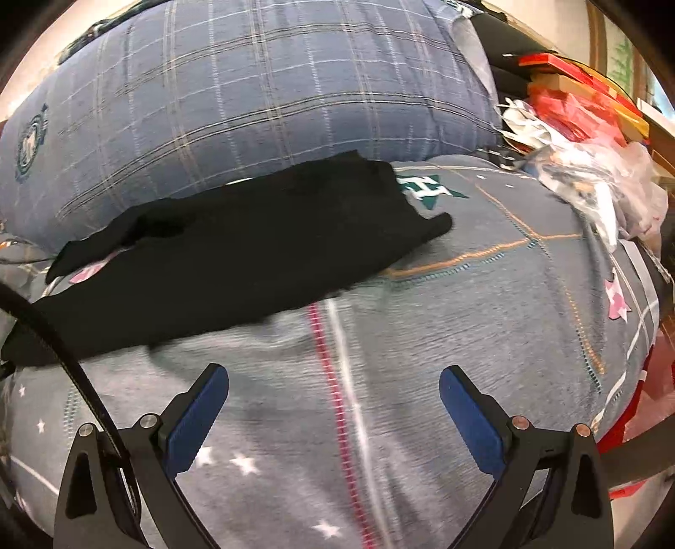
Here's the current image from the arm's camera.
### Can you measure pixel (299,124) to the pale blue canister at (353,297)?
I can't see the pale blue canister here.

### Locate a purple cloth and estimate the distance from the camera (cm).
The camera can't see the purple cloth from here.

### Do you see a large blue plaid pillow anywhere?
Yes.

### Please report the distance between the lens and pixel (484,420).
Roughly 6.6 centimetres from the viewpoint.

### From where the camera is, is pixel (326,457) the more distant one compared to pixel (193,362)?
No.

